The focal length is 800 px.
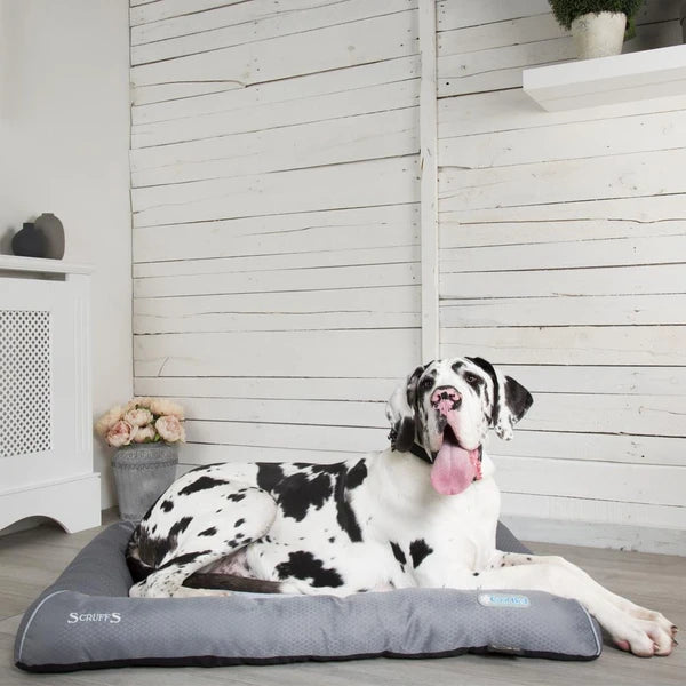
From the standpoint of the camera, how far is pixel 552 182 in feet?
11.1

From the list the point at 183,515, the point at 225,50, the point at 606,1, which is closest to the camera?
the point at 183,515

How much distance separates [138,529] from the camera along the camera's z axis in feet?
8.42

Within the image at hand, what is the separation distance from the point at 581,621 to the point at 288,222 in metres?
2.54

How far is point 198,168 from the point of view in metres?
4.21

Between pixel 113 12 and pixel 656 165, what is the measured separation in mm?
2905

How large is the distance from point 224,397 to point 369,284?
0.99m

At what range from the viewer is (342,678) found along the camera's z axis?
190 centimetres

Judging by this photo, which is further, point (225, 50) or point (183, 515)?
point (225, 50)

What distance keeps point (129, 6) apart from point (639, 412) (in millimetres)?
3388

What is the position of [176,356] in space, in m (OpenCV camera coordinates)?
(-0.88, 0.07, 4.28)

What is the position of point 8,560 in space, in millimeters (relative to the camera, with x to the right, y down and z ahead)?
(-1298, 845, 3123)

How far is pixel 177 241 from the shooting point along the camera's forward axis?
14.0 ft

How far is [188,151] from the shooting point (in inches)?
167

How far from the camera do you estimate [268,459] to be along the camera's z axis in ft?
13.1

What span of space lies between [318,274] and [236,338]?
57 cm

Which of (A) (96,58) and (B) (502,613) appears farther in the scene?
(A) (96,58)

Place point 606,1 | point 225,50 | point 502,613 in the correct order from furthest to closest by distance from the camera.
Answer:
1. point 225,50
2. point 606,1
3. point 502,613

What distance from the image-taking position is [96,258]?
4133 mm

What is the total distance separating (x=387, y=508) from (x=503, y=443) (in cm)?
133

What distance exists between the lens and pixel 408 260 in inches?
145

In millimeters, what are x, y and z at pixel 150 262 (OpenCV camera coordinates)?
(-1042, -436, 4352)
